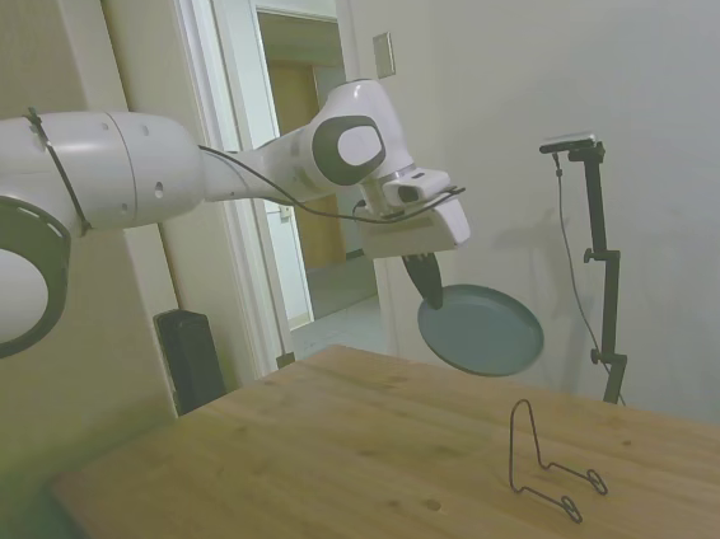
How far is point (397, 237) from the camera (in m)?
0.75
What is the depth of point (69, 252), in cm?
39.9
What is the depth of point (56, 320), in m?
0.38
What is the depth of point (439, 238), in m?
0.69
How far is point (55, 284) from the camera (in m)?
0.37
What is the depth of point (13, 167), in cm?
39.0
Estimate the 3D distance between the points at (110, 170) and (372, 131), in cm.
31.3
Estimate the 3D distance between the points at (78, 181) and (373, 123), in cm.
34.5
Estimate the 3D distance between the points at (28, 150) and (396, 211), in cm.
42.7
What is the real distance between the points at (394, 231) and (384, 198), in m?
0.07
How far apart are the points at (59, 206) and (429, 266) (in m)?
0.47
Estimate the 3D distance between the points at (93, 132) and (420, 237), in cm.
41.3
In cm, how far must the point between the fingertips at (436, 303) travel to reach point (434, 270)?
5.9
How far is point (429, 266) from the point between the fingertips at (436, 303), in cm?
7.1
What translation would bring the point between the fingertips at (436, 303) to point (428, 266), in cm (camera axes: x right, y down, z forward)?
-1.6, -5.7, -4.2
